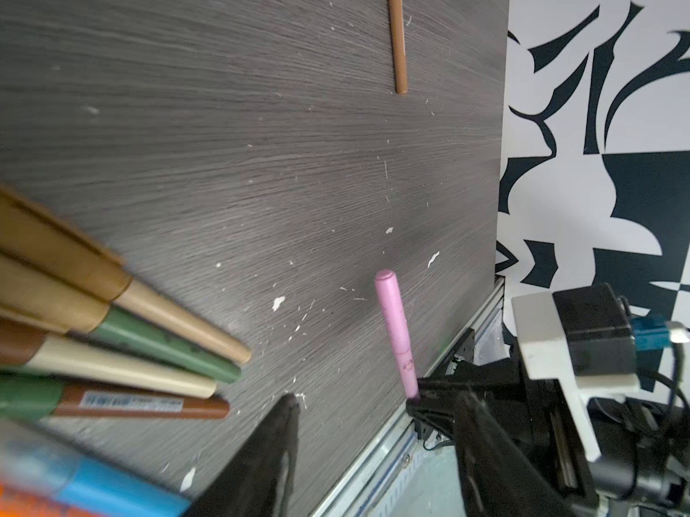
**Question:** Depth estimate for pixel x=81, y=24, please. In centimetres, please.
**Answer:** 12cm

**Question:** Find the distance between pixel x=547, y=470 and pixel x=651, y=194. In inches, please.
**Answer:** 21in

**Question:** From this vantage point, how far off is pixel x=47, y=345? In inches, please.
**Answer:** 5in

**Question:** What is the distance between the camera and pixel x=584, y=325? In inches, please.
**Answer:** 5in

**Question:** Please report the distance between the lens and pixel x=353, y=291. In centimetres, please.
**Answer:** 27cm

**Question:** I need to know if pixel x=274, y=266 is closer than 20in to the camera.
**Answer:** yes

